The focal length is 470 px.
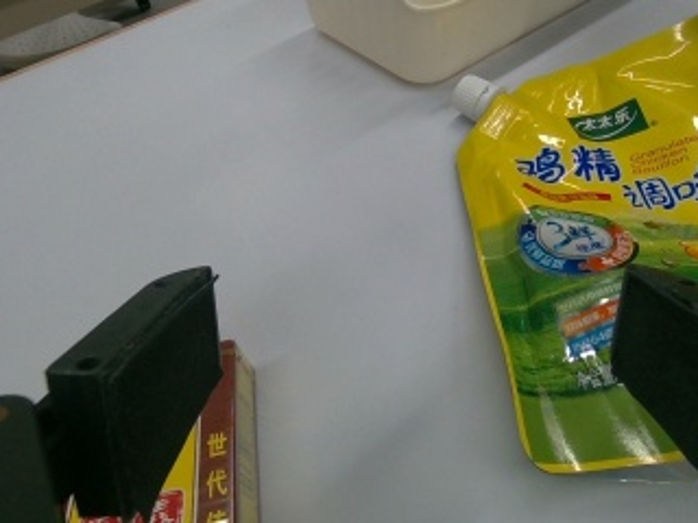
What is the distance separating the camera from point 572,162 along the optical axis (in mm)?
208

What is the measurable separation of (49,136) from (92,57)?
0.095m

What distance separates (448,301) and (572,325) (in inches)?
2.01

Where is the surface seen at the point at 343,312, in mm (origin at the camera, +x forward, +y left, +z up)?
(189, 2, -20)

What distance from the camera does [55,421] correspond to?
0.212 feet

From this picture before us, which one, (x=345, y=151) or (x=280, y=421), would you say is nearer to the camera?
(x=280, y=421)

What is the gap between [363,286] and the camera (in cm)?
19.5

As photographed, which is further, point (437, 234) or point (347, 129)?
point (347, 129)

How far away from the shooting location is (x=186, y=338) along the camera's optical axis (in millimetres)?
82

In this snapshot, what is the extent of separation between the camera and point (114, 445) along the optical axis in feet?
0.212

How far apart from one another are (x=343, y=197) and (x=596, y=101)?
136 mm

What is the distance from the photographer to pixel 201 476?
0.135 m

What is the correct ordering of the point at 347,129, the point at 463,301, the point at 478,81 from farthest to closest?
the point at 347,129
the point at 478,81
the point at 463,301

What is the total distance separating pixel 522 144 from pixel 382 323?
0.110 m

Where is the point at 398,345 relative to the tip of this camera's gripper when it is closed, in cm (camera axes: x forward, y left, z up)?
(6.4, -0.4, -2.5)

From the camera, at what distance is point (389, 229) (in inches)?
8.37

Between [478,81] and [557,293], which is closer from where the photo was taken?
[557,293]

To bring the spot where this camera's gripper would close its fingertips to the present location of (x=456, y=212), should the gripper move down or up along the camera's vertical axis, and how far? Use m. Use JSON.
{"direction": "up", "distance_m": 0.029}

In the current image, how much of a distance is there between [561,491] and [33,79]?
41.4 centimetres

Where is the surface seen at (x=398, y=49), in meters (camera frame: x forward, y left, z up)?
(0.259, -0.027, 0.117)

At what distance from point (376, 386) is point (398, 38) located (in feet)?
0.610

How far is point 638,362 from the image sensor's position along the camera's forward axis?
8.5cm

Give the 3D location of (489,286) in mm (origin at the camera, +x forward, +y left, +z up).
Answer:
(166, -50, -9)

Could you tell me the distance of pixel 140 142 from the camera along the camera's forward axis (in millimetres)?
282

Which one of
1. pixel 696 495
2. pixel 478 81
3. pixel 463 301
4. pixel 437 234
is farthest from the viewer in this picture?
pixel 478 81

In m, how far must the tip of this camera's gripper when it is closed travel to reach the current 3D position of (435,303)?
0.076

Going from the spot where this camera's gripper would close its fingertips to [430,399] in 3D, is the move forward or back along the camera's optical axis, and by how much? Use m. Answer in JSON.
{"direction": "forward", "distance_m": 0.050}
